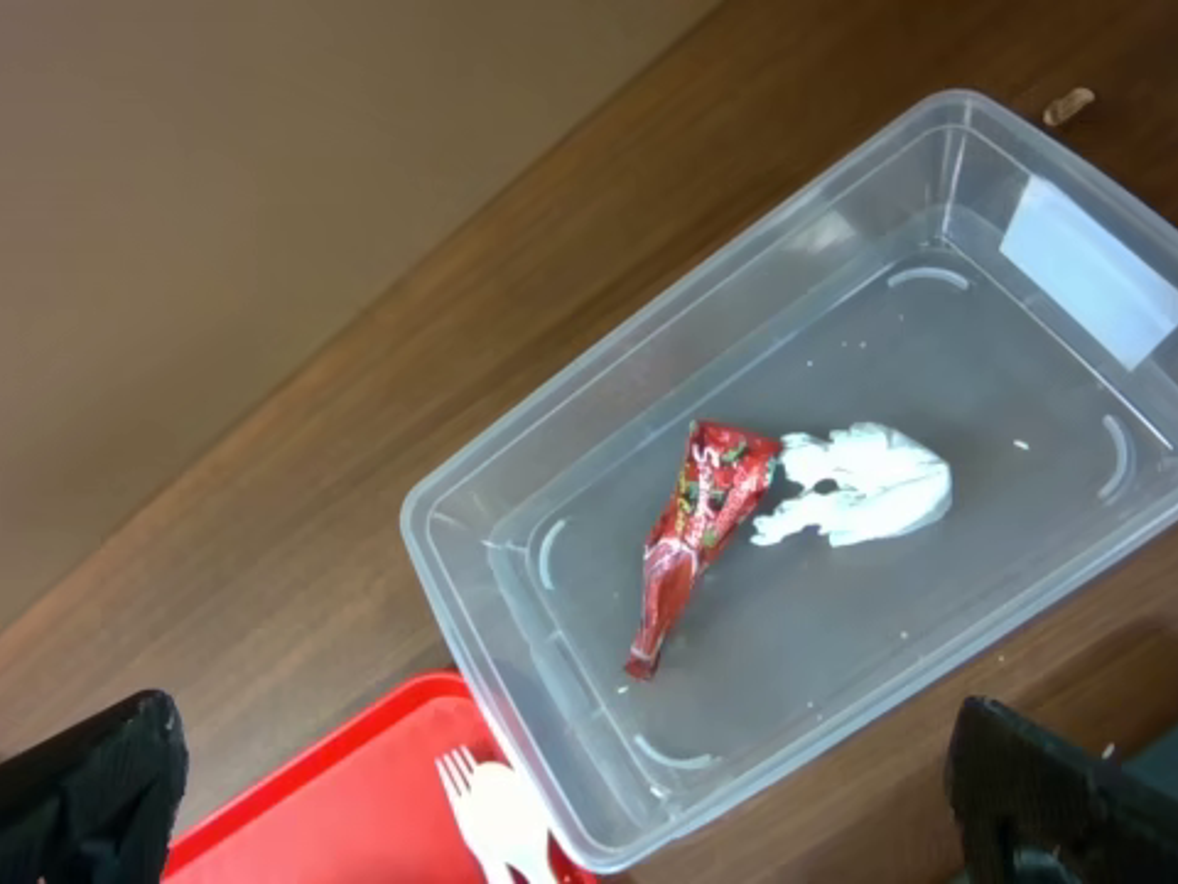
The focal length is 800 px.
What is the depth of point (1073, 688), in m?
0.35
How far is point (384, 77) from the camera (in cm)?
42.1
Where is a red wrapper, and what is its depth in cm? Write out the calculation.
Pixel: (732, 455)
Edges: (644, 677), (740, 430)
Size in pixels = sqrt((740 - 644)^2 + (677 - 430)^2) = 265 px
True size ≈ 13.3 cm
Depth = focal length * true size / size in pixels = 800 * 13.3 / 265 = 40.2 cm
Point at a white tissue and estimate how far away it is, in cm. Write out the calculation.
Pixel: (892, 499)
Edges: (837, 432), (857, 540)
Size in pixels = sqrt((857 - 837)^2 + (540 - 432)^2) = 110 px
True size ≈ 5.1 cm
Depth = focal length * true size / size in pixels = 800 * 5.1 / 110 = 37.1 cm
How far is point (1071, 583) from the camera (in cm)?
29.8
